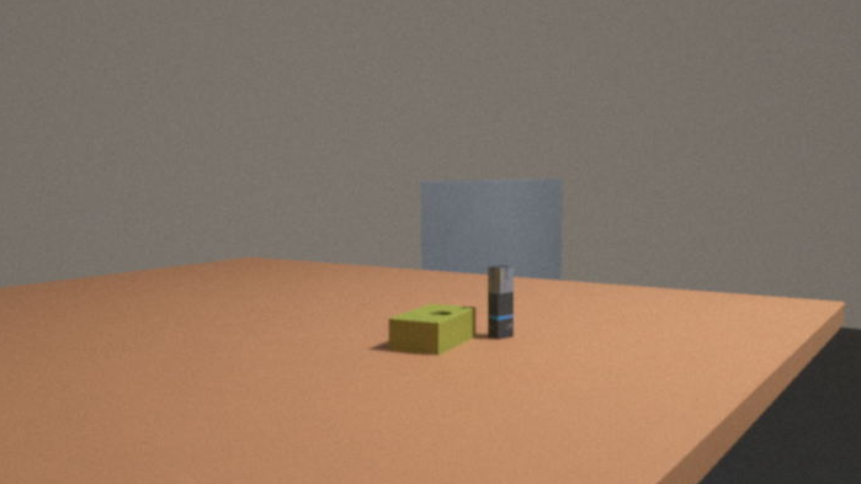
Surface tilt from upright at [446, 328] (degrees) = 1
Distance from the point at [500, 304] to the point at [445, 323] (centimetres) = 7.9
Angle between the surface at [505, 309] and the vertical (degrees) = 0
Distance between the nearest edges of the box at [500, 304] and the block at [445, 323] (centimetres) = 1.2
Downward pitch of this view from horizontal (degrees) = 5
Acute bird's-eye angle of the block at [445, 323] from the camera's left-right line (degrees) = 65
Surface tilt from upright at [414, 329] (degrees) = 0
